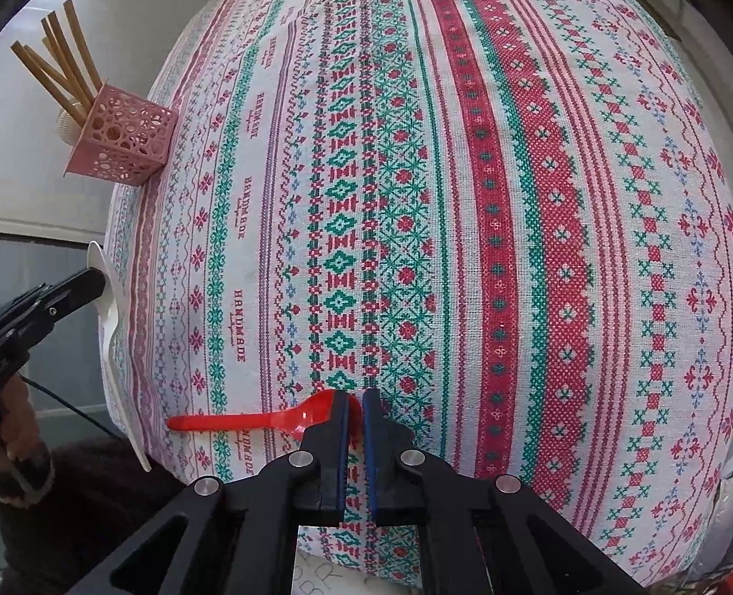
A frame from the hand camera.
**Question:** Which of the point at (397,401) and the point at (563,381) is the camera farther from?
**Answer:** point at (397,401)

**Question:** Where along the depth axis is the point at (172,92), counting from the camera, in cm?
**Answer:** 27.3

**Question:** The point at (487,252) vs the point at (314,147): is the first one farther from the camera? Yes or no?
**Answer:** no

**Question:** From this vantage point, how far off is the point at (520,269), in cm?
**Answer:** 10.3

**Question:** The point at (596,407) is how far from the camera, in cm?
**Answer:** 8.5

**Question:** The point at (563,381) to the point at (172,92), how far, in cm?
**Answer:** 47.6

